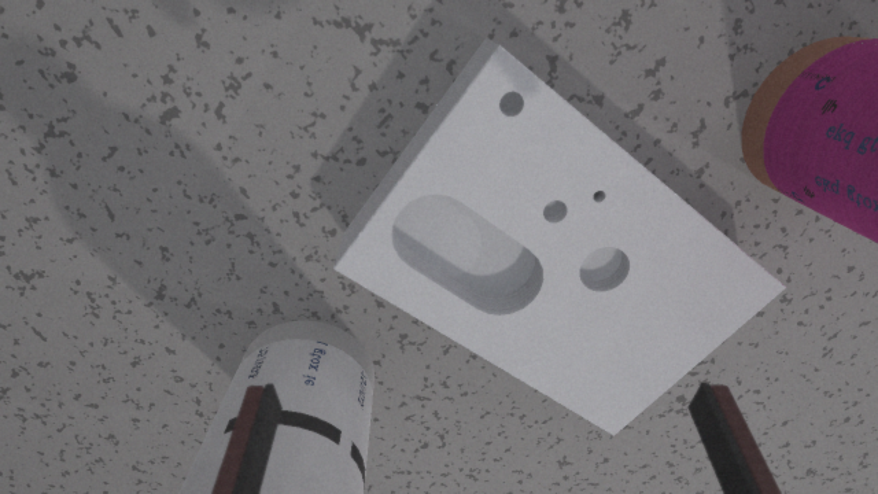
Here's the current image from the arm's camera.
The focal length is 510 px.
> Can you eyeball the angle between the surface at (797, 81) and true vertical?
Approximately 1 deg
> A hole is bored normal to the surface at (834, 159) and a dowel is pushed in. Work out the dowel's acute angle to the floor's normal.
Approximately 90 deg
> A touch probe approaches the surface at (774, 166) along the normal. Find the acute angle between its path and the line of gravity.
Approximately 90 deg
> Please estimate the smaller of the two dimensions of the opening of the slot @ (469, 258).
Approximately 3.2 cm
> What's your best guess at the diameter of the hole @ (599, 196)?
Approximately 0.5 cm
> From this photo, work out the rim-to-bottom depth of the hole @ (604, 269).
Approximately 0.8 cm
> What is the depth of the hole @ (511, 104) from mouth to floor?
Approximately 0.9 cm
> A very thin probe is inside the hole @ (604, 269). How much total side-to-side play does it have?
Approximately 2.0 cm
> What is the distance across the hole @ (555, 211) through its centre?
Approximately 0.9 cm
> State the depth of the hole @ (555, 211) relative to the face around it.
Approximately 0.6 cm
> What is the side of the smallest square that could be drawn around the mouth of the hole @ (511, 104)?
Approximately 0.8 cm
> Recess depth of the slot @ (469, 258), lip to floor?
Approximately 1.5 cm
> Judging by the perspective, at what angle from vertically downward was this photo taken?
Approximately 26 deg
